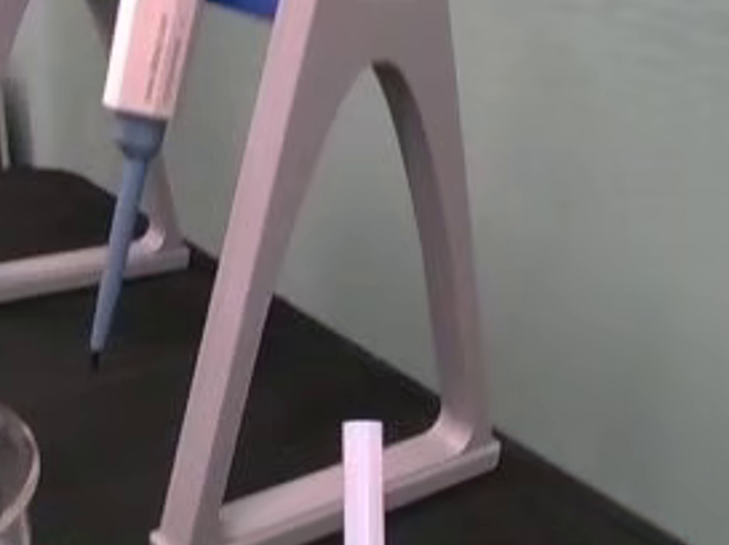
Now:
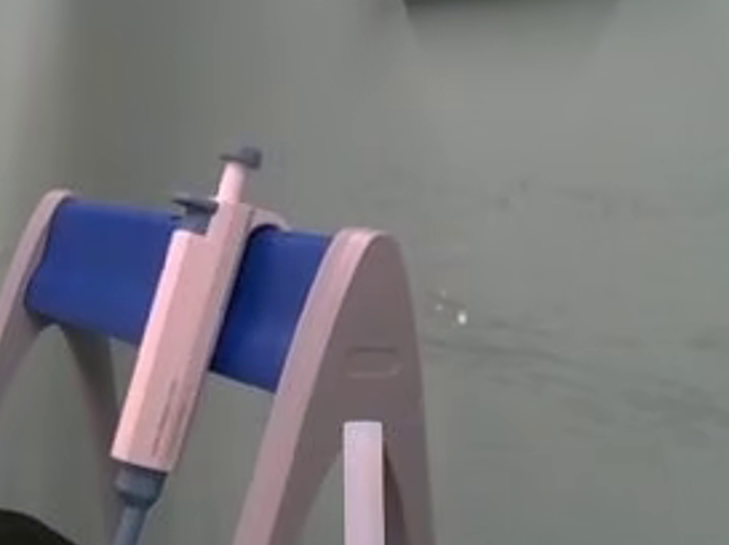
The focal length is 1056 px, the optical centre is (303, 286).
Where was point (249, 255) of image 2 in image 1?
out of view
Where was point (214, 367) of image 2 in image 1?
out of view
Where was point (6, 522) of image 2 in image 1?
[53, 181]
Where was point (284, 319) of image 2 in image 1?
out of view
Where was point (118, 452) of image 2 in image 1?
[109, 99]
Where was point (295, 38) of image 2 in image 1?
out of view
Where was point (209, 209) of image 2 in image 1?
out of view
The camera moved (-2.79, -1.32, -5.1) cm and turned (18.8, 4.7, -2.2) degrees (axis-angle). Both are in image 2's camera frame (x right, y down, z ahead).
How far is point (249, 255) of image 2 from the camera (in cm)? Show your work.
Match in image 1: out of view, so can't triangulate
Depth ≈ 46.4 cm
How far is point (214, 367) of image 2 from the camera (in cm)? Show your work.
Match in image 1: out of view, so can't triangulate
Depth ≈ 46.2 cm
